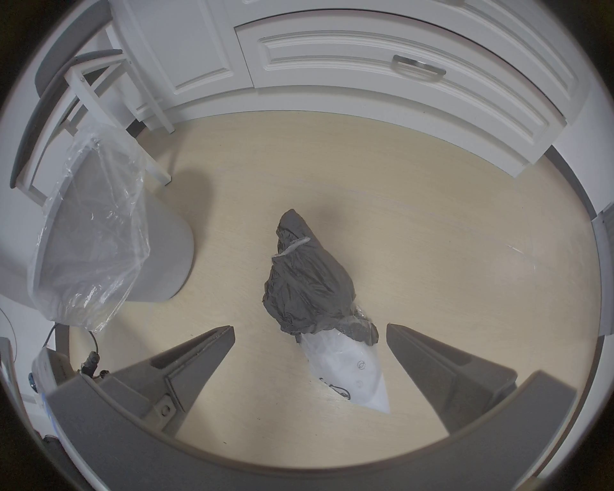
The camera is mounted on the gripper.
[request] Roughly how much farther back than the surface at [255, 384] is the surface at [196, 113]?
[reply] 27.1 centimetres
[request] Which is nearer to us in this shot, the surface at [420, 128] or the surface at [414, 255]?
[reply] The surface at [414, 255]
[request] Tell me the distance from the viewpoint to the surface at [282, 192].
[reply] 29.8 centimetres
[request] From this vantage point, how far off is the surface at [453, 262]?
[reply] 21.7 centimetres
[request] The surface at [226, 302] — depth?
[reply] 24.0 centimetres
